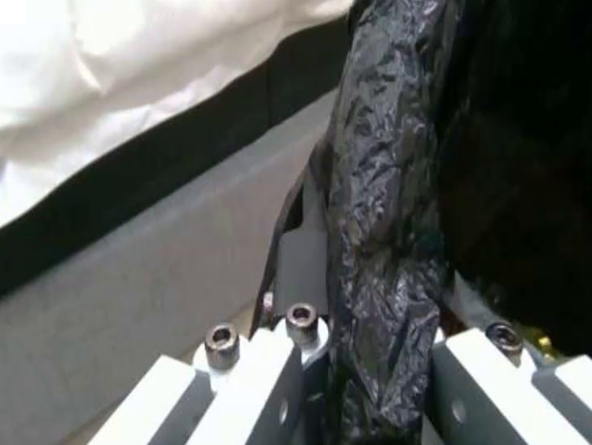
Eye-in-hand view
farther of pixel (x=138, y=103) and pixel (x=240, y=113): pixel (x=240, y=113)
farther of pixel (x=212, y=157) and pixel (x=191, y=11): pixel (x=212, y=157)
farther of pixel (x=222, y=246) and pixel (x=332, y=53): pixel (x=332, y=53)
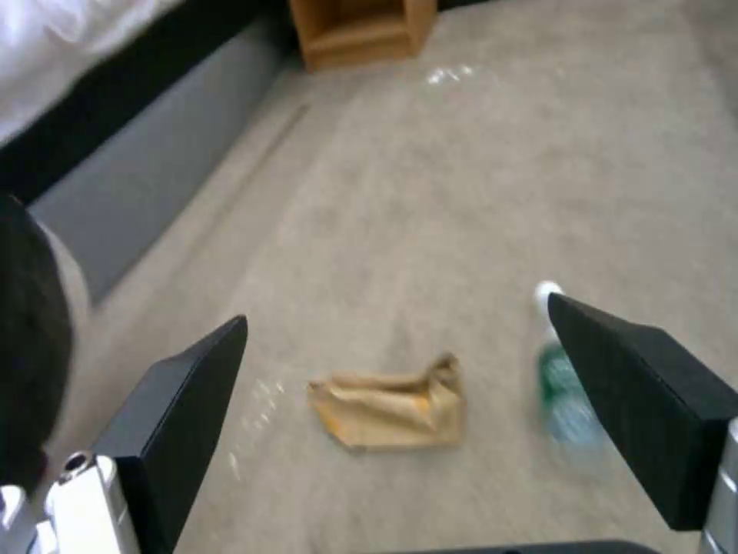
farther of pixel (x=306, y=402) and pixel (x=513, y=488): pixel (x=306, y=402)
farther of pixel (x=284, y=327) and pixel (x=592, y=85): pixel (x=592, y=85)
